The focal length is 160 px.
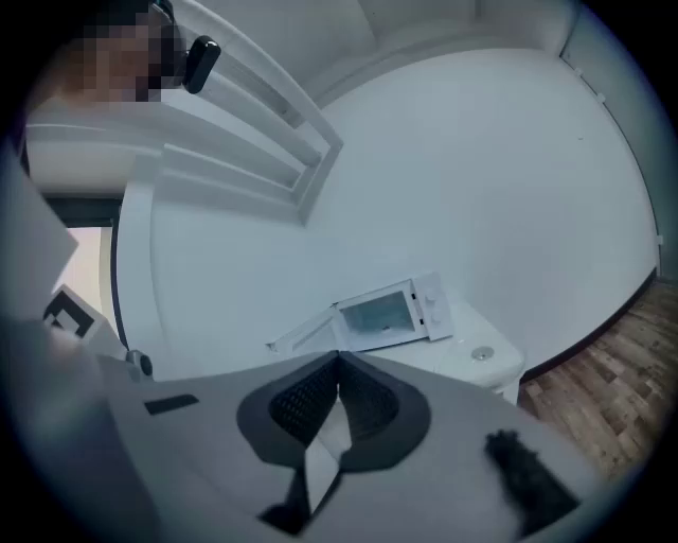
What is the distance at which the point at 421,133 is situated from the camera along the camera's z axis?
734 millimetres

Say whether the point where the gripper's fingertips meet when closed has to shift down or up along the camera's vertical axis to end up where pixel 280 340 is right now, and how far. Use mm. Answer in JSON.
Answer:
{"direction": "down", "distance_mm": 114}

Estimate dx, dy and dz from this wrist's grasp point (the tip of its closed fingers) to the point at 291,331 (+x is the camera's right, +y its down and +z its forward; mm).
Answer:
(-129, 104, 303)

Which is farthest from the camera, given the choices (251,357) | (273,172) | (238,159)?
(273,172)

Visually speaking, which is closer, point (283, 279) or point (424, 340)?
point (424, 340)

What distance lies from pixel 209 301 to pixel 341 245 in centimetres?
76.9

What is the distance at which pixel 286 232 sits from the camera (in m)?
0.962

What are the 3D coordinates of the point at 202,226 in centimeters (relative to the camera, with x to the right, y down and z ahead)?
(-56.5, -19.2, 51.5)

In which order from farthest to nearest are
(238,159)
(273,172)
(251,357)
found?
(273,172) → (238,159) → (251,357)

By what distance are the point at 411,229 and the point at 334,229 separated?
48.0 centimetres

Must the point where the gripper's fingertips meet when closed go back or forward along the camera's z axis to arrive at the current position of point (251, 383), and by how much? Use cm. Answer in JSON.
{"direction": "back", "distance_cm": 4.6}

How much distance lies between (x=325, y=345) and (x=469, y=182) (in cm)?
107.3

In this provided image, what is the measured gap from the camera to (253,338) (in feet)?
1.859

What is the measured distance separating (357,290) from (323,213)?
56.2cm

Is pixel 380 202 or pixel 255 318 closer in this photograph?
pixel 255 318

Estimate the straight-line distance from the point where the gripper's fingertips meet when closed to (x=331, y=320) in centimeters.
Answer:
52.5

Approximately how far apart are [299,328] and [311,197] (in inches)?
37.88

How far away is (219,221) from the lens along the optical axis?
589 millimetres

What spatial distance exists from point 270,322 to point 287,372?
2.210 feet

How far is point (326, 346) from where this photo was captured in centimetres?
54.4

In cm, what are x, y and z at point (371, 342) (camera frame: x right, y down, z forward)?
(12.2, 28.5, 62.9)

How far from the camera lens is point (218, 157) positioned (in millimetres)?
625

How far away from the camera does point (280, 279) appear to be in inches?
31.37

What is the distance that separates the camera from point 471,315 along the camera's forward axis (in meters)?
0.565

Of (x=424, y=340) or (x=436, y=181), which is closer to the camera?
(x=424, y=340)

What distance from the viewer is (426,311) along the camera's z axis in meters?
0.508

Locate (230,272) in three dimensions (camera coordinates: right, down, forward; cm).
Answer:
(-45.6, -0.6, 57.6)
